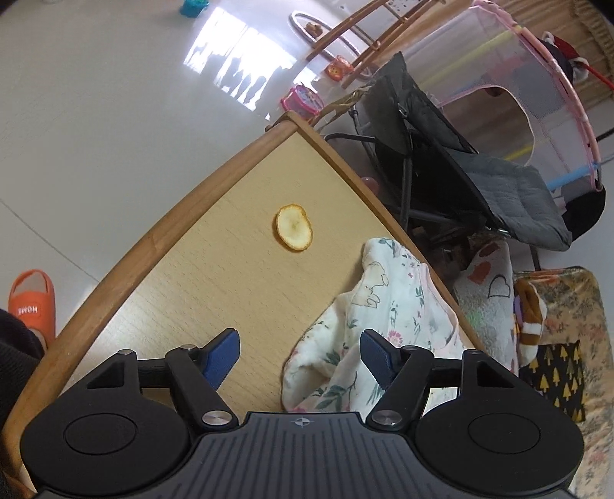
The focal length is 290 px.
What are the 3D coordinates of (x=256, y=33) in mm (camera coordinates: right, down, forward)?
(-271, -1308, 1202)

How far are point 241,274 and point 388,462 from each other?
0.507 feet

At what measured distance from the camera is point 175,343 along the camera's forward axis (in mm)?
143

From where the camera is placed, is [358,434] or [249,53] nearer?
[358,434]

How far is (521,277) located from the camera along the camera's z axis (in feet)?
4.028

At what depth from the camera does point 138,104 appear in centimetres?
65.5

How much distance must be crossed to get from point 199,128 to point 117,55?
478 mm

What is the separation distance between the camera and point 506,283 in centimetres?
95.0

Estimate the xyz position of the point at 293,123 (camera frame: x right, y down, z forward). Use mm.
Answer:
(-11, -146, 269)

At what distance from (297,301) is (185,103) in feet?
2.871

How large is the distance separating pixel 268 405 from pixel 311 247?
0.126 m

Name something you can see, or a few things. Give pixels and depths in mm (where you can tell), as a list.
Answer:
- black stroller chair (461, 161)
- round yellow slice (294, 227): 221 mm
- orange slipper (33, 303)

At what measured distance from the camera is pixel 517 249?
5.230 feet

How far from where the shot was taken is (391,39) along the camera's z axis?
1.255 metres

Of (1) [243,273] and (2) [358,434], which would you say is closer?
(2) [358,434]

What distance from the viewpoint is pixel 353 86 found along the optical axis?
1.510 meters

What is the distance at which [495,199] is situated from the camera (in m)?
0.824

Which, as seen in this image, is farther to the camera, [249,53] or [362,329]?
[249,53]
